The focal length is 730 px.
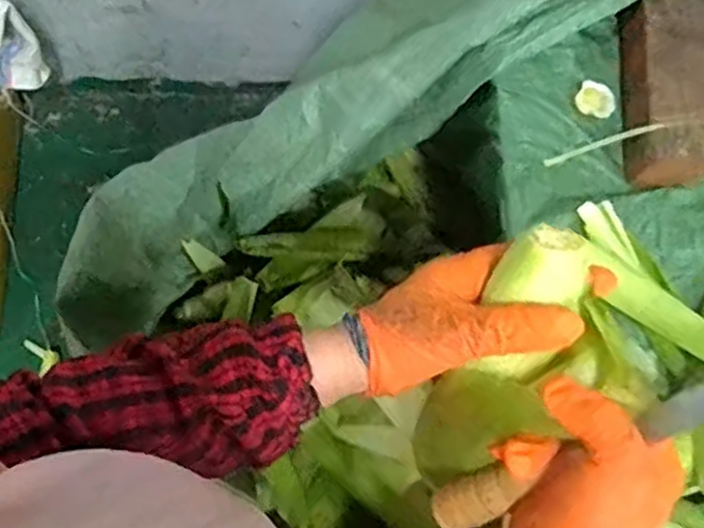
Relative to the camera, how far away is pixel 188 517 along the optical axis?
31.2 centimetres

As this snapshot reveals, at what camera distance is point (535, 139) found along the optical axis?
69.2cm

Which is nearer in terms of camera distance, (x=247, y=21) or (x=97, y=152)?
(x=247, y=21)

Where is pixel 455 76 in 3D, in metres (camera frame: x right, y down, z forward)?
(0.098, -0.184, 0.735)

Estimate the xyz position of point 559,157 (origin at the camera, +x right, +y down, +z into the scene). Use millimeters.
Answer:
(180, -95, 683)

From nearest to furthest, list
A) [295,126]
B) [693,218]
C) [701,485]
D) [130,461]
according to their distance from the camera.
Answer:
1. [130,461]
2. [701,485]
3. [693,218]
4. [295,126]

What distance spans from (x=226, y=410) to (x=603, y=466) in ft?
0.615

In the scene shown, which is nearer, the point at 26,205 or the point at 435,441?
the point at 435,441

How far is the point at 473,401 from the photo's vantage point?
438mm

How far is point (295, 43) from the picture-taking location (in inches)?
52.41

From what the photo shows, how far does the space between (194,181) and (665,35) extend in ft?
1.650

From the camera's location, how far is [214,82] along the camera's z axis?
59.37 inches

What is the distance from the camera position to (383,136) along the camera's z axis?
0.781 metres

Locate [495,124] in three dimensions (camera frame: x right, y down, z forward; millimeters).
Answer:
(128, -128, 693)

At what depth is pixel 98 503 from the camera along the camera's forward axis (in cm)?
28.9

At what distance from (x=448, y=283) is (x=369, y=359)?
63 millimetres

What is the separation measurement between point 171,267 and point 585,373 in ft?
1.910

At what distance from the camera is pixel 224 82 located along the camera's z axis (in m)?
1.474

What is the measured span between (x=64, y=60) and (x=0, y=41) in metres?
0.230

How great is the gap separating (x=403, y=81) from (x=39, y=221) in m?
0.978

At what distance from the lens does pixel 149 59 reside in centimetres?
138.9

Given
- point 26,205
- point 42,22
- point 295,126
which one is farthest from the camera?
point 26,205

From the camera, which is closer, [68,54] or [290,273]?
[290,273]
